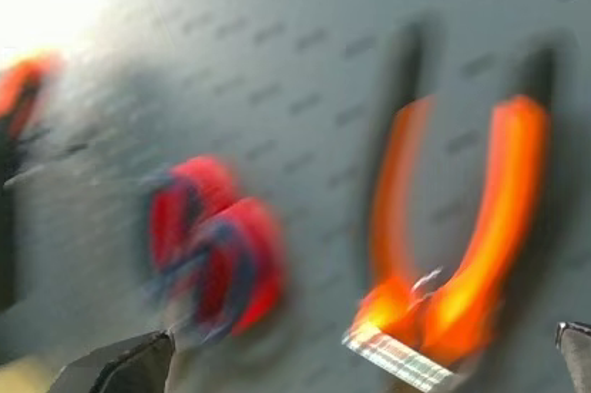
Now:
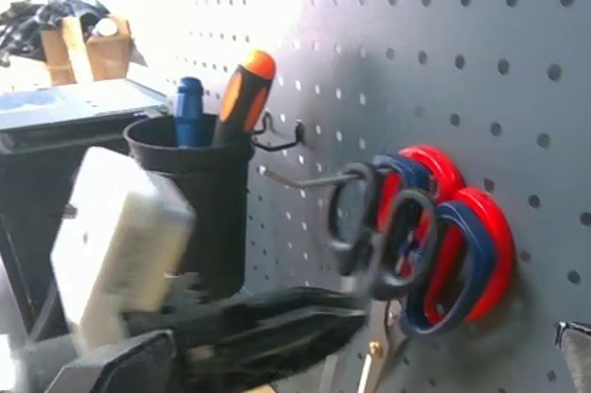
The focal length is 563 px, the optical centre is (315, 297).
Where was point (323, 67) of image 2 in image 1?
[97, 83]
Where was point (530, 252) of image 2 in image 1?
[282, 268]
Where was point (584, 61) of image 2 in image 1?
[317, 102]
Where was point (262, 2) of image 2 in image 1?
[30, 6]
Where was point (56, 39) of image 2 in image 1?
out of view
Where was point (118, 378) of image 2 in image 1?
on the gripper
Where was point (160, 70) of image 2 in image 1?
out of view
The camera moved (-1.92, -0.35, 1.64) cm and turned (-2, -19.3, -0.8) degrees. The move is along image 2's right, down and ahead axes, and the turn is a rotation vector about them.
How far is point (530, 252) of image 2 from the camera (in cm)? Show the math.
In image 1: (282, 268)
Lens distortion: small
Corrected for the turn = (282, 268) rotated by (2, 19.3, 0.8) degrees = (477, 247)
Disparity in x = 477 - 530 = -53 px
Pixels from centre = 477 - 315 = 162 px
Depth = (focal length * move right - pixels from centre * move ahead) / disparity = (563 * (-1.92) - 162 * 1.64) / (-53) = (-1080.96 - 265.68) / (-53) = -1346.64 / (-53) = 25.4 cm
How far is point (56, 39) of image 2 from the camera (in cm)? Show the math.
In image 1: out of view, so can't triangulate
Depth by eye: about 132.4 cm
